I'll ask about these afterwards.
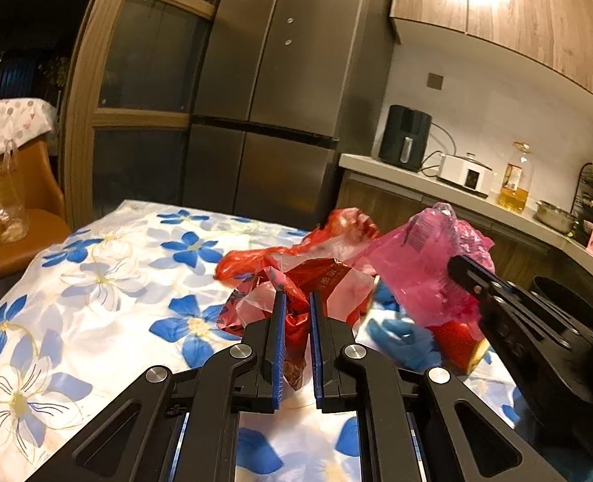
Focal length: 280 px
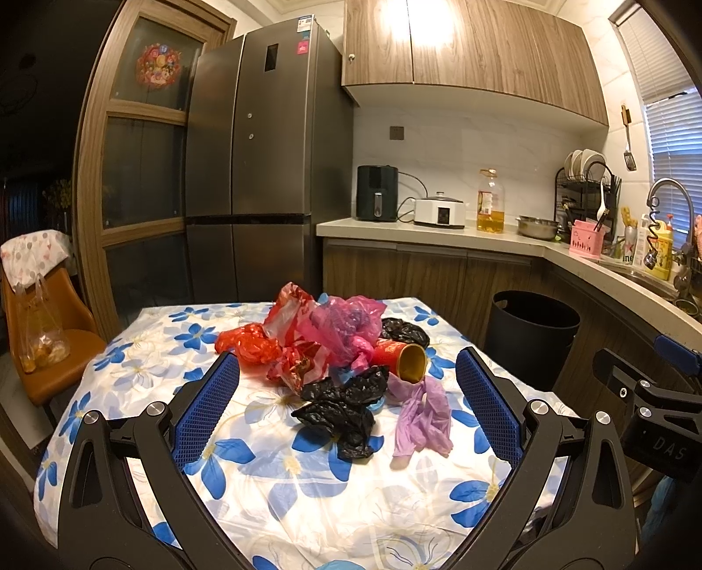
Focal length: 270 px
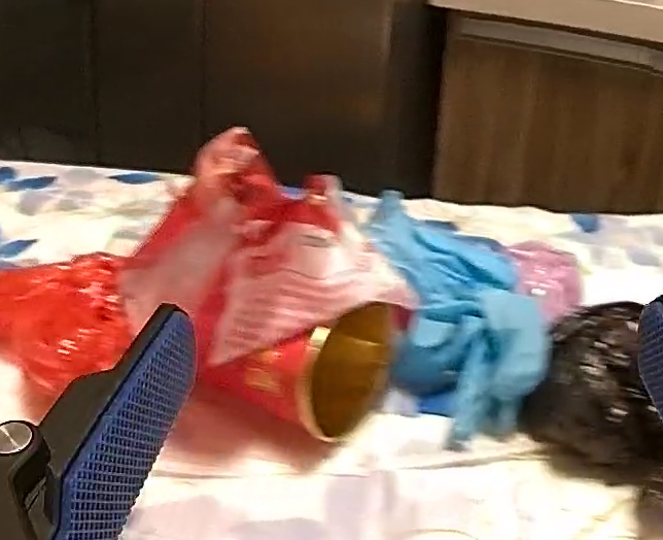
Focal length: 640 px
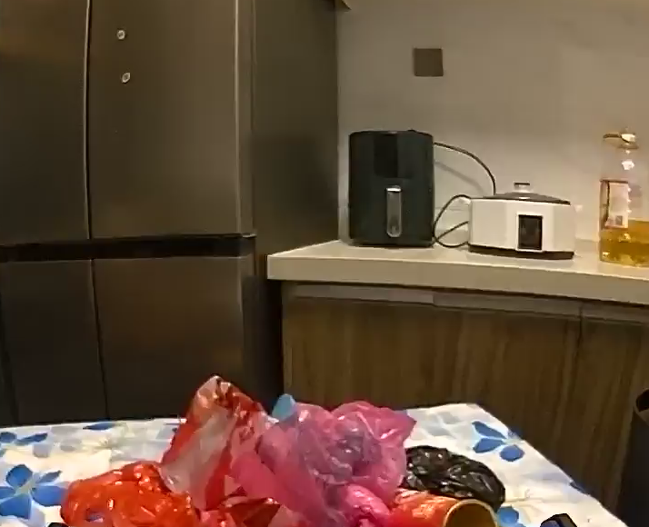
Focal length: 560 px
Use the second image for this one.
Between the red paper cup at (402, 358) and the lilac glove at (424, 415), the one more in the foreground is the lilac glove.
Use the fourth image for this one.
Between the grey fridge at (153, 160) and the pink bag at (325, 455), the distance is 87 cm.
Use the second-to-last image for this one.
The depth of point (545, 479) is 24 cm.
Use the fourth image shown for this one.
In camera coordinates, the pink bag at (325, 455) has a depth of 33 cm.
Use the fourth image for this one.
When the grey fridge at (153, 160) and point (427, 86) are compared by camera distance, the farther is point (427, 86).
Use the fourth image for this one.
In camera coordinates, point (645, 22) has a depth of 135 cm.
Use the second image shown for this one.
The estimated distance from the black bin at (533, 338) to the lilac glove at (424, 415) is 28 cm.
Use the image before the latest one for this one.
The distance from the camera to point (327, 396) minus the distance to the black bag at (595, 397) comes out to 5 cm.
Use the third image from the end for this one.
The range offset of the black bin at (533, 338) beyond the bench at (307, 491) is 20 cm.
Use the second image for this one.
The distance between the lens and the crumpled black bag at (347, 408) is 26 cm.
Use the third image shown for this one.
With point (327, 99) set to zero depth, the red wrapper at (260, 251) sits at -70 cm.
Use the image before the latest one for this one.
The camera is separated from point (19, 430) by 8 cm.
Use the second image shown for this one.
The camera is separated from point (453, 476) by 22 cm.
